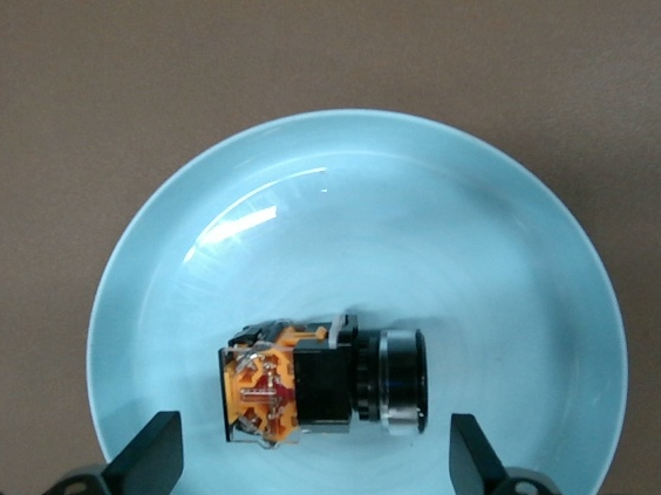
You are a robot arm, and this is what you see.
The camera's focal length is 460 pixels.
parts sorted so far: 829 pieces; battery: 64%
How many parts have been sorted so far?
829 pieces
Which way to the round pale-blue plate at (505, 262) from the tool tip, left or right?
Right
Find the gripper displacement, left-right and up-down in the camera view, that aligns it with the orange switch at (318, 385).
Right: 0.1 inches, up: 1.0 inches
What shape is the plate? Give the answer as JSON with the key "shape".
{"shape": "round"}
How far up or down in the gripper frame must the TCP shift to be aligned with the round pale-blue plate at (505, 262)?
Up: 2.5 inches
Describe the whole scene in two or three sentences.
A shiny light-blue plate sits on a plain brown surface, with a black and orange electrical switch part lying on its side on it. Two dark gripper fingers reach in from the bottom edge of the view, spread apart.
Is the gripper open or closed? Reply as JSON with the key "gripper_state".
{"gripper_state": "open"}
